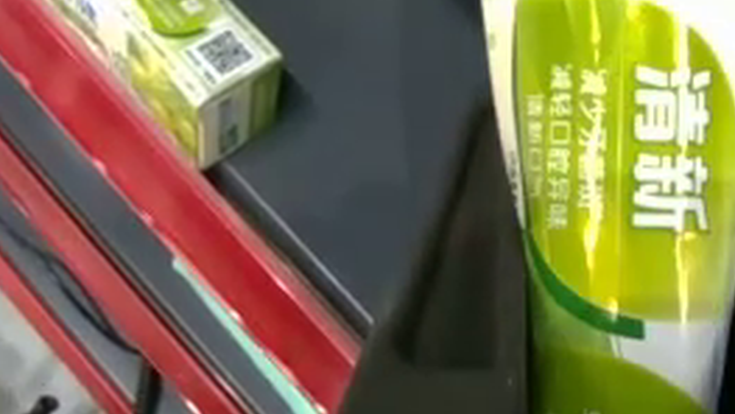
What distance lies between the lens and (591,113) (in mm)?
79

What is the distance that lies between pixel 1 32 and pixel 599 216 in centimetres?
38.6

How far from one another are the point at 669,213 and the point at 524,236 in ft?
0.050

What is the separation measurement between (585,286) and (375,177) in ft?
0.987

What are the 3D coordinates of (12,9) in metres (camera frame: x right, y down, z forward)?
(-0.144, -0.083, 0.407)

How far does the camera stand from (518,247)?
0.092m

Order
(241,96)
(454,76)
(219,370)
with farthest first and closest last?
(219,370) → (454,76) → (241,96)

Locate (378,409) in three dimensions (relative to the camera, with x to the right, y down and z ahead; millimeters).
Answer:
(1, 16, 79)

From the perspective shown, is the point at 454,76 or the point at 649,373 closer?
the point at 649,373

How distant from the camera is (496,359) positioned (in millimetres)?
83

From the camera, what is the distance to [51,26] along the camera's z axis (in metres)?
0.395

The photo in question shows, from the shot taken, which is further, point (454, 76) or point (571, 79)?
point (454, 76)

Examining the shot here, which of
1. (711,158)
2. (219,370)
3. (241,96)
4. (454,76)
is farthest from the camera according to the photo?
(219,370)

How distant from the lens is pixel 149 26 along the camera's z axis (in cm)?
33.9

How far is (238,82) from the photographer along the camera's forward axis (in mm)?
338

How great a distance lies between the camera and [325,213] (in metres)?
0.374

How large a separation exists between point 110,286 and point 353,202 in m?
0.483

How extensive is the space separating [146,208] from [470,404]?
338mm

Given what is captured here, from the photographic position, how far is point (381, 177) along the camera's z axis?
38.4cm

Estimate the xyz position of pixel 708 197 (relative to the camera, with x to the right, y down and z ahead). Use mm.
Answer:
(30, -1, 78)

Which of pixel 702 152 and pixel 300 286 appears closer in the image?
pixel 702 152

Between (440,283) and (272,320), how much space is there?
29.0cm

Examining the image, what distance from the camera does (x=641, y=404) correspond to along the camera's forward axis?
0.084m
